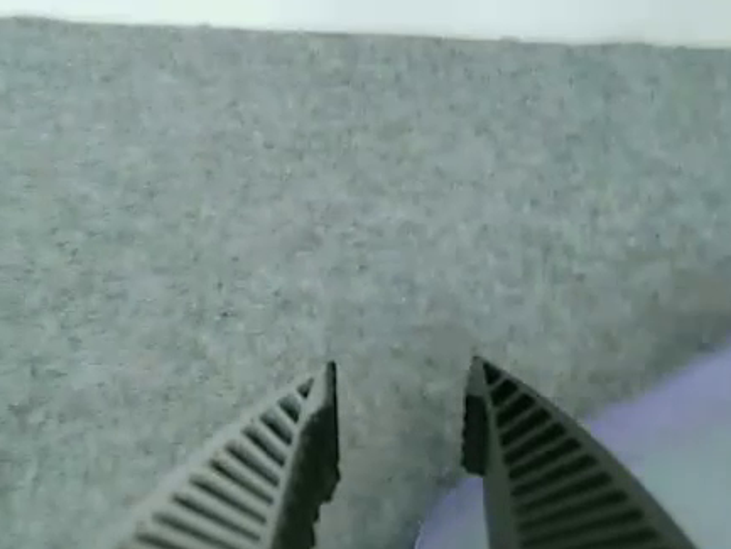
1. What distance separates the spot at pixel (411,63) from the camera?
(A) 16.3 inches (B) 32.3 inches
A
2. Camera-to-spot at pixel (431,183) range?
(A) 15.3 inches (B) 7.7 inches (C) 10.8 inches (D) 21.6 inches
A
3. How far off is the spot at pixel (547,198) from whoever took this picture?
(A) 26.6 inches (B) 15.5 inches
B
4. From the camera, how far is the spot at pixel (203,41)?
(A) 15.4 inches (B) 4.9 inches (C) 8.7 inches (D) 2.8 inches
A
